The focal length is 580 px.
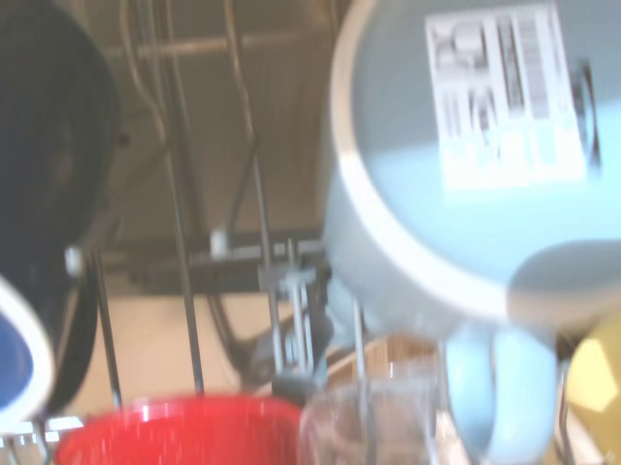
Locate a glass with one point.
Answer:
(378,426)

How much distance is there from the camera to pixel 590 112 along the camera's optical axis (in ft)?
0.369

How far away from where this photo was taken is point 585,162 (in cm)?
11.1

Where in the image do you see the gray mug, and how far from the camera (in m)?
[456,185], 0.111 m

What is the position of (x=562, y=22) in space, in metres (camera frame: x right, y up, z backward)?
(0.048, 0.042, -0.115)

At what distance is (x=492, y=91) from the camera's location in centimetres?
11.4

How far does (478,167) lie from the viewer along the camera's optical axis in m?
0.112

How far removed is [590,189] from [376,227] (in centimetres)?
4.1

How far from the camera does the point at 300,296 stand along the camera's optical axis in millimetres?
230

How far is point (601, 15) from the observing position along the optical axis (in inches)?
4.54

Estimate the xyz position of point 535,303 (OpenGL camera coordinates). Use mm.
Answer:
(39, -12, -107)

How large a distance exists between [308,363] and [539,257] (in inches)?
5.58

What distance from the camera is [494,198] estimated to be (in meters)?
0.111

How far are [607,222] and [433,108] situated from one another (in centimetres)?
3.9

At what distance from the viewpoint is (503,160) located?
0.367 ft
